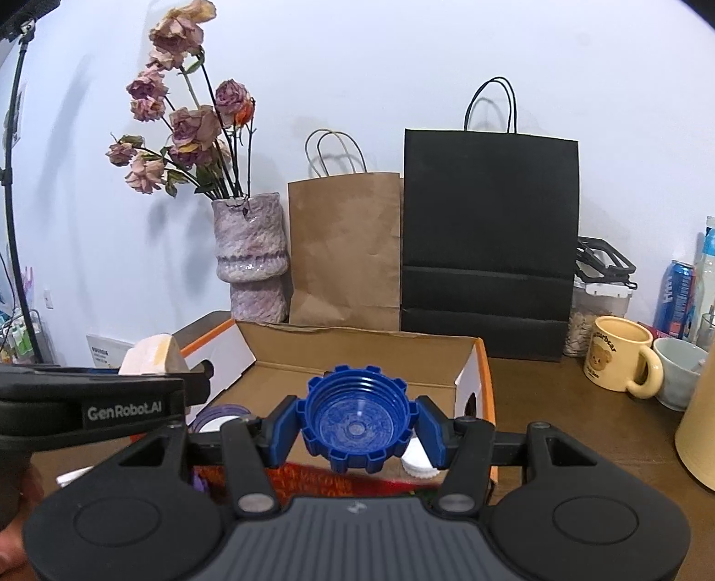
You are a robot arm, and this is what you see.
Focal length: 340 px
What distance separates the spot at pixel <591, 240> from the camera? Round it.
46 centimetres.

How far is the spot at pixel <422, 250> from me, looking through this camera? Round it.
Around 47 centimetres.

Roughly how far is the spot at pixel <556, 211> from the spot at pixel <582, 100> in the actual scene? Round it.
25 centimetres

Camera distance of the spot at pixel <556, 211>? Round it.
That's 40 centimetres.

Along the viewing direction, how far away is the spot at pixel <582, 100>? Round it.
The spot at pixel <582, 100> sits about 42 centimetres away.

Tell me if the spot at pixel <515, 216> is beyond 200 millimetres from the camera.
Yep

